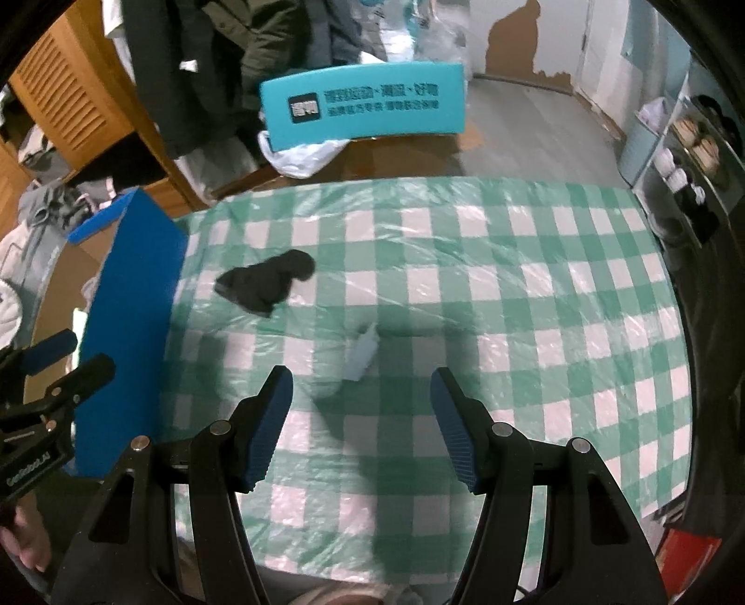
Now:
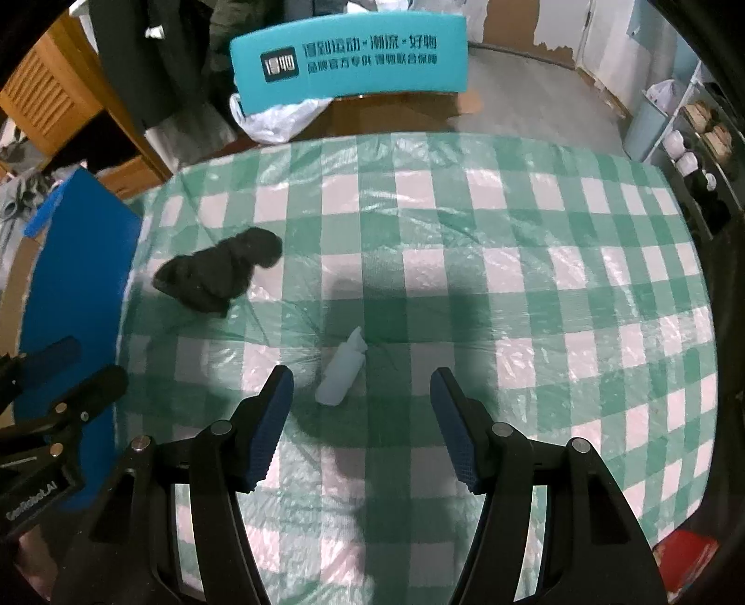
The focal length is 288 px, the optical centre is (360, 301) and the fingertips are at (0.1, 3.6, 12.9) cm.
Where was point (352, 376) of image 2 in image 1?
[368, 360]
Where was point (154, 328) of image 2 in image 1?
[206, 325]
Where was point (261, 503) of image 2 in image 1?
[292, 464]
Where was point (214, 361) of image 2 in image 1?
[259, 351]
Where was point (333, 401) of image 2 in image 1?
[353, 379]
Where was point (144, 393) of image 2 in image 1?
[194, 377]
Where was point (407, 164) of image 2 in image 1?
[410, 203]
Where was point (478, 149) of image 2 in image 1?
[466, 189]
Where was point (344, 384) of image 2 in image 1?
[362, 366]
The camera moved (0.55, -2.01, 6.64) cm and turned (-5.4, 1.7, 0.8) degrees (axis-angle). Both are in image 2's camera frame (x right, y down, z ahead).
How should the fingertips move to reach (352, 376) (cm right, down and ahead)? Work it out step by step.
Match in image 1: (368, 360)
Lens distortion: small
Corrected for the turn = (368, 360) rotated by (5.4, -1.7, -0.8) degrees = (360, 332)
Disparity in y = 332 - 376 = -44 px
Pixels from centre = 332 - 301 = 31 px
Depth = (focal length · move down - pixels from centre · move ahead) / disparity = (288 · (-2.01) - 31 · 6.64) / (-44) = (-578.88 - 205.84) / (-44) = -784.72 / (-44) = 17.8 cm
Right of the camera ≈ -0.5 cm
Down from the camera ≈ 4.8 cm
From the fingertips = (right, down, depth) - fingertips = (-0.5, 4.8, 17.8) - (0.1, 3.6, 12.9) = (-0.6, 1.2, 4.9) cm
Between the fingers? no
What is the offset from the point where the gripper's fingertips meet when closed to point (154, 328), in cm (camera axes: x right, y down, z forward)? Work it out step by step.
Match in image 1: (206, 325)
Lens distortion: too large to triangulate
Depth ≈ 19.0 cm
Right of the camera ≈ -16.8 cm
Down from the camera ≈ 2.2 cm
From the fingertips = (right, down, depth) - fingertips = (-16.8, 2.2, 19.0) - (0.1, 3.6, 12.9) = (-16.9, -1.4, 6.1) cm
Between the fingers? no
